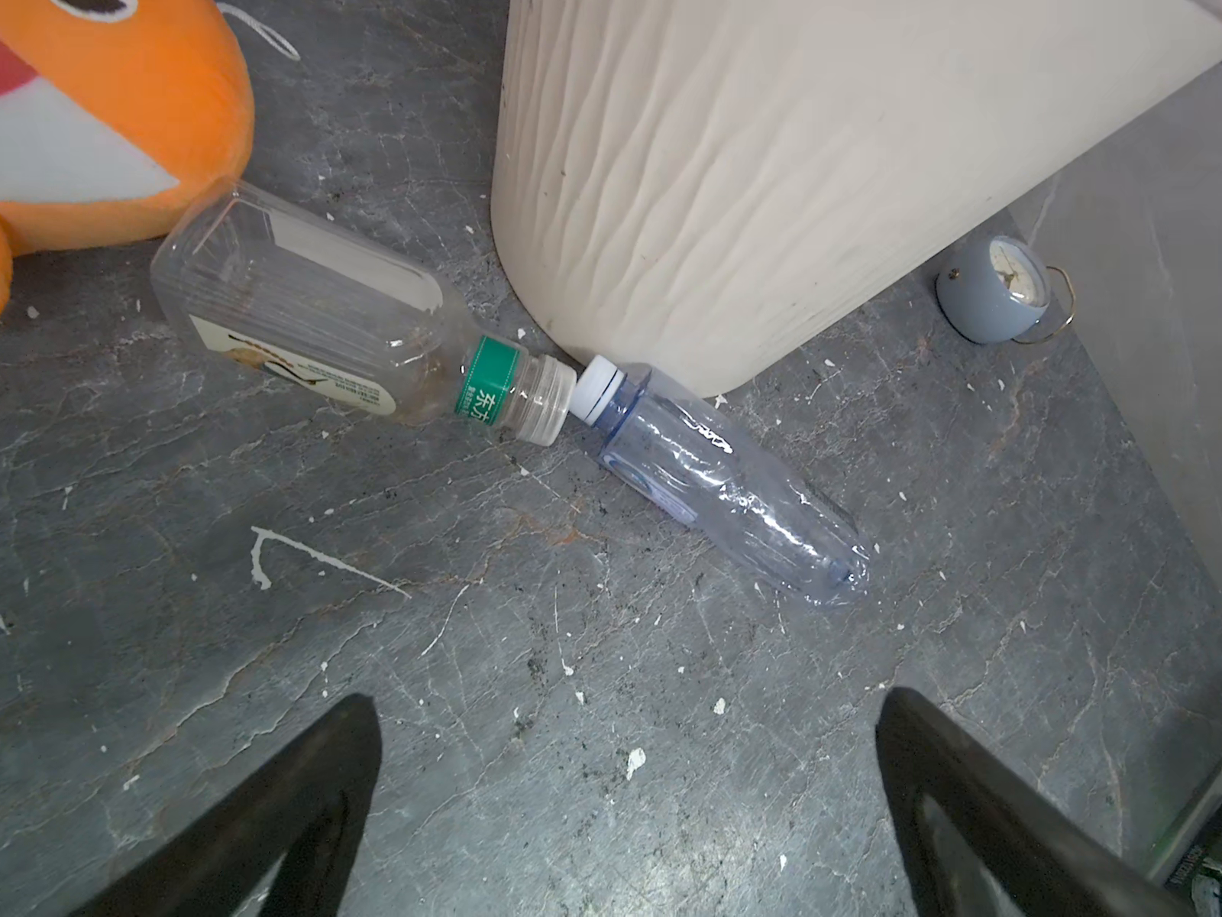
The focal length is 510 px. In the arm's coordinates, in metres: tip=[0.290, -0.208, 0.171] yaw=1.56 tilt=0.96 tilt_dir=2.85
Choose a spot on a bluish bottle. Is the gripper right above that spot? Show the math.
Bluish bottle: pixel (674, 447)
Spot straight below the gripper: (495, 711)
Error right in the picture: about 0.068 m
Error up in the picture: about 0.109 m
Picture right, in the arm's axes = (cos(yaw), sin(yaw)) = (cos(1.56), sin(1.56)) = (0.011, 1.000)
Picture up, in the arm's axes = (-sin(yaw), cos(yaw)) = (-1.000, 0.011)
Move = error right * picture right + error up * picture up = 0.068 * (0.011, 1.000) + 0.109 * (-1.000, 0.011) = (-0.108, 0.069) m
New position = tip + move = (0.290, -0.208) + (-0.108, 0.069) = (0.182, -0.139) m
Length of the move = sqrt((-0.108)^2 + 0.069^2) = 0.128 m
Lined up (within 0.02 m)? 0.128 >= 0.02, so no
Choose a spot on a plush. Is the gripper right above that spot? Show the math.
Plush: pixel (79, 109)
Spot straight below the gripper: (495, 711)
Error right in the picture: about -0.166 m
Error up in the picture: about 0.168 m
Picture right, in the arm's axes = (cos(yaw), sin(yaw)) = (cos(1.56), sin(1.56)) = (0.011, 1.000)
Picture up, in the arm's axes = (-sin(yaw), cos(yaw)) = (-1.000, 0.011)
Move = error right * picture right + error up * picture up = -0.166 * (0.011, 1.000) + 0.168 * (-1.000, 0.011) = (-0.170, -0.164) m
New position = tip + move = (0.290, -0.208) + (-0.170, -0.164) = (0.120, -0.372) m
Length of the move = sqrt((-0.170)^2 + (-0.164)^2) = 0.236 m
Lined up (within 0.02 m)? 0.236 >= 0.02, so no
